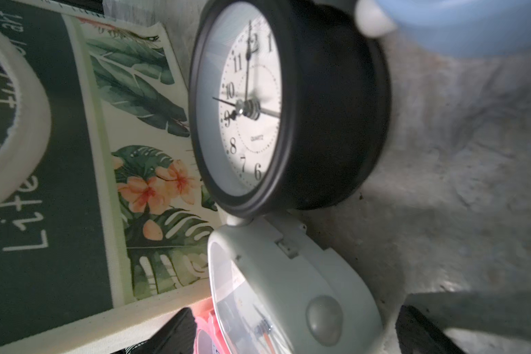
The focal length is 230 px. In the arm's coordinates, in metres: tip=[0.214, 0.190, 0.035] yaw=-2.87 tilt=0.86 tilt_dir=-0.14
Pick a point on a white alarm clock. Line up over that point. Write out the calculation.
White alarm clock: at (292, 298)
Spot straight below the gripper: (342, 288)
Error right in the image ≈ 0.007 m (as if seen from straight overhead; perspective puts the point's pixel left of the landing spot)
Error up in the image ≈ 0.016 m (as if seen from straight overhead; perspective puts the point's pixel below the landing spot)
Image right, in the arm's axes = (cos(yaw), sin(yaw)) = (cos(-2.87), sin(-2.87)) = (-0.963, -0.268)
Image up, in the arm's axes = (-sin(yaw), cos(yaw)) = (0.268, -0.963)
Move = error right × image right + error up × image up = 0.007 × (-0.963, -0.268) + 0.016 × (0.268, -0.963) = (-0.002, -0.017) m
Goal = tip + move = (0.214, 0.190) + (-0.002, -0.017) = (0.212, 0.173) m
Length of the move = √((-0.002)² + (-0.017)²) = 0.017 m
Lined up already (within 0.02 m)? 0.017 < 0.02, so yes
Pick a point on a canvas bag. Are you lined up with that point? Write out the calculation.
Canvas bag: at (143, 110)
Spot straight below the gripper: (342, 288)
Error right in the image ≈ -0.173 m
Error up in the image ≈ 0.096 m
Image right, in the arm's axes = (cos(yaw), sin(yaw)) = (cos(-2.87), sin(-2.87)) = (-0.963, -0.268)
Image up, in the arm's axes = (-sin(yaw), cos(yaw)) = (0.268, -0.963)
Move = error right × image right + error up × image up = -0.173 × (-0.963, -0.268) + 0.096 × (0.268, -0.963) = (0.192, -0.046) m
Goal = tip + move = (0.214, 0.190) + (0.192, -0.046) = (0.406, 0.144) m
Length of the move = √(0.192² + (-0.046)²) = 0.197 m
Lined up (within 0.02 m)? 0.197 ≥ 0.02, so no
